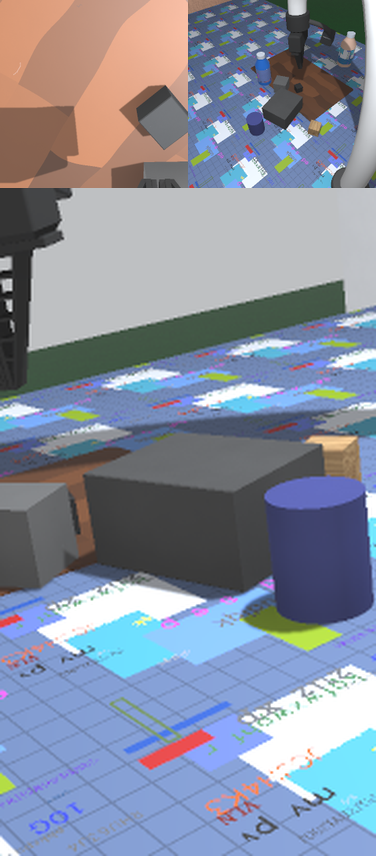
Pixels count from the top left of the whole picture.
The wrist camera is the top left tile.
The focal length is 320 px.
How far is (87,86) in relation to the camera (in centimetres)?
21.6

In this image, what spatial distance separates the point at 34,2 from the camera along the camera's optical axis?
20.3 centimetres

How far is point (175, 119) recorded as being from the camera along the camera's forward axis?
192 millimetres

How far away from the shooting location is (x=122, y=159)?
0.230 m

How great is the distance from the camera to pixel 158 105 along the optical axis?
0.192m

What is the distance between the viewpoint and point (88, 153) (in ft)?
0.757

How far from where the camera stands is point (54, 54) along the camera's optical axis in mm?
212

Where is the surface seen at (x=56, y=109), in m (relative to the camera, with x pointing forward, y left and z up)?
(0.223, 0.025, -0.010)

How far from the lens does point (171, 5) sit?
19.7 cm

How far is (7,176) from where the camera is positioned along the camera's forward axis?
0.240 m
